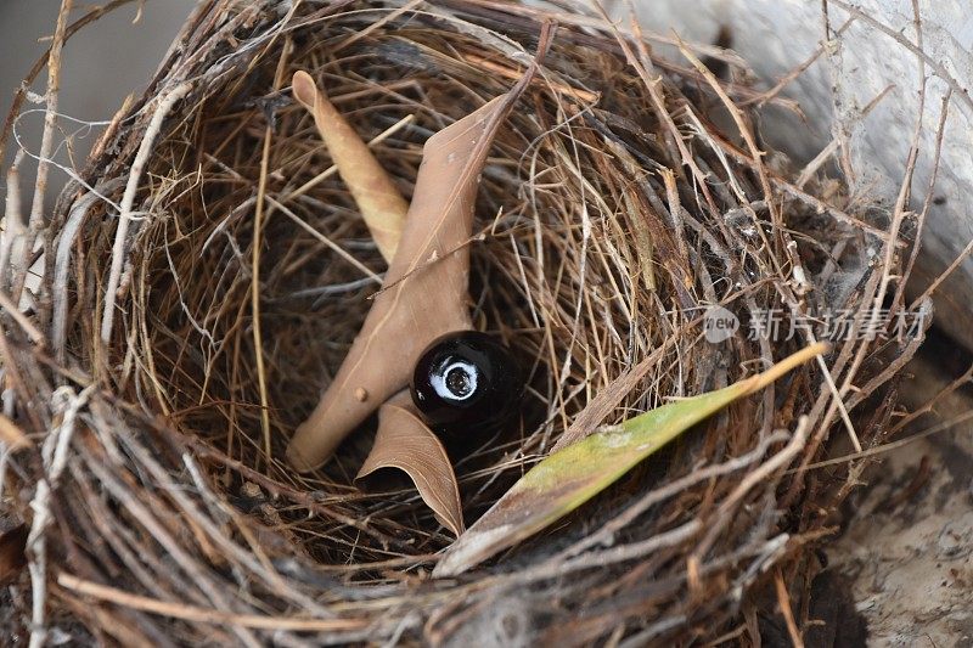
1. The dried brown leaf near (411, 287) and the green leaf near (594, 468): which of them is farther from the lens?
the dried brown leaf
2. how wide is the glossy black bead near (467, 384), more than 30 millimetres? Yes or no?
no
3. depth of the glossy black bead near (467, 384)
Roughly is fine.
0.19 metres
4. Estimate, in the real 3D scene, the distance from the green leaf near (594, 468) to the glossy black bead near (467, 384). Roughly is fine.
0.03 metres
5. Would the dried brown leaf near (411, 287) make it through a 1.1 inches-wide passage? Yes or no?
yes
